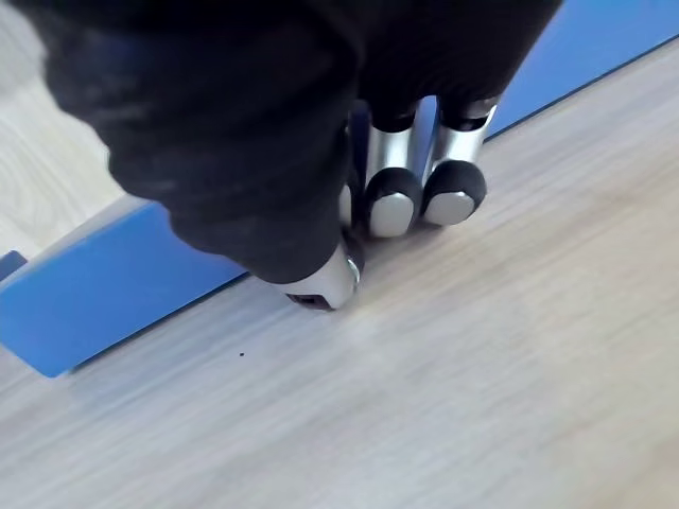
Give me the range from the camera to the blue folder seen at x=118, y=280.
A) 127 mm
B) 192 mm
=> A
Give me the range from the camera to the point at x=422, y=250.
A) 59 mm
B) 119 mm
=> B
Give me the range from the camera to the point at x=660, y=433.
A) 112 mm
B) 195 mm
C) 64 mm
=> C
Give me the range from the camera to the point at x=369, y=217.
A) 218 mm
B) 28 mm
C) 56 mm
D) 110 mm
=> D
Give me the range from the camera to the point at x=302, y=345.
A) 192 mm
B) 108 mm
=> B
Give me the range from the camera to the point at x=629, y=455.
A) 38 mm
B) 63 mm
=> B
